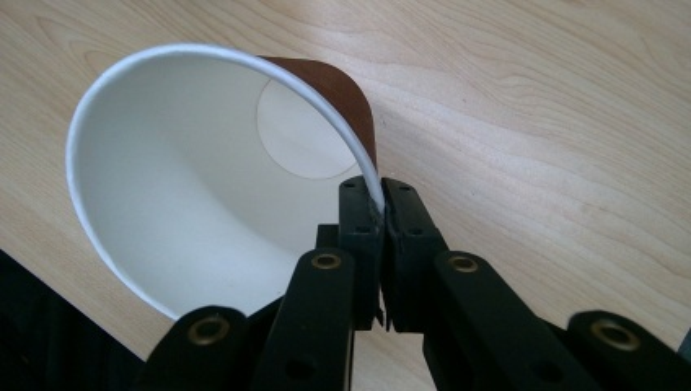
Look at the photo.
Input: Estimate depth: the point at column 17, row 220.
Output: 23.6 cm or so.
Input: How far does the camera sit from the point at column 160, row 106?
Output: Depth: 12.6 cm.
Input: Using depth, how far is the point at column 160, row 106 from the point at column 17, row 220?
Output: Just about 19.6 cm.
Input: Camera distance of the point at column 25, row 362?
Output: Depth: 22.2 cm.
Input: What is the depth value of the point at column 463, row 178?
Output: The point at column 463, row 178 sits about 23.2 cm away.
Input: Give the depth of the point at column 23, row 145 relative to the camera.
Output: 24.2 cm, roughly.
